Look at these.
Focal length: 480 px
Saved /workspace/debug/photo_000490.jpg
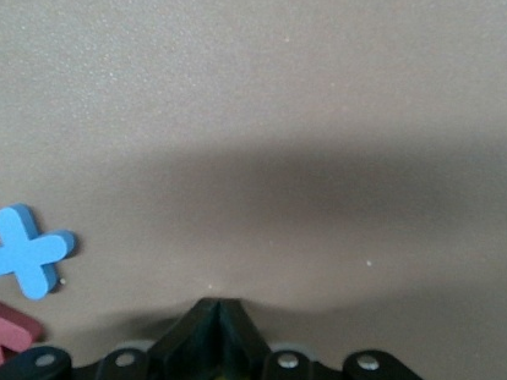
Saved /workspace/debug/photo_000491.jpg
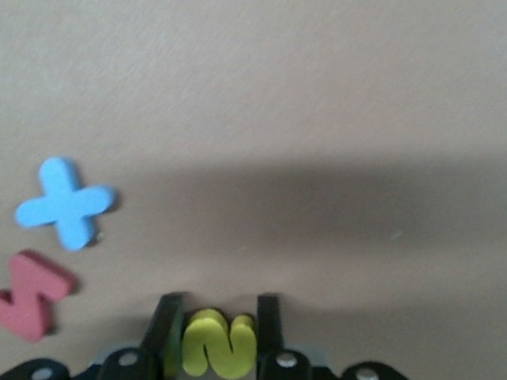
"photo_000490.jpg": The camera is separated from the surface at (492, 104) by 14.9 cm.
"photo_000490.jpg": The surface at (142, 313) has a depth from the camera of 15.9 cm.
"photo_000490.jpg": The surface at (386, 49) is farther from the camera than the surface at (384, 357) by 3.8 cm.
